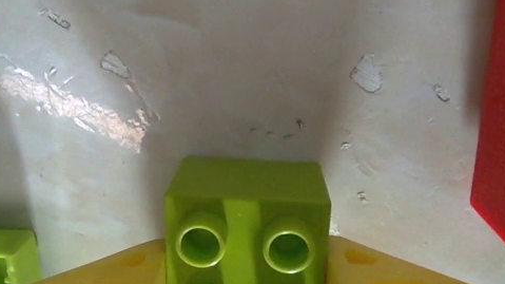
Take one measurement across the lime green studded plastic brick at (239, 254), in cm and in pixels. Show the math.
Physical size ≈ 3.1 cm
Edges: (167, 254), (327, 254)
Apparent size = 327 - 167 = 160 px
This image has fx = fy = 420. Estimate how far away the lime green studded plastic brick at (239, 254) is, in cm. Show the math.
Depth = focal length · physical size / apparent size = 420 · 3.1 / 160 = 8.1 cm
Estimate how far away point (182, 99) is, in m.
0.09
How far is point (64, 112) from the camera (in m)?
0.10
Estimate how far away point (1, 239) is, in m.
0.10
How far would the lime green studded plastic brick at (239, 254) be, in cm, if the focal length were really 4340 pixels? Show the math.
Depth = focal length · physical size / apparent size = 4340 · 3.1 / 160 = 84.1 cm
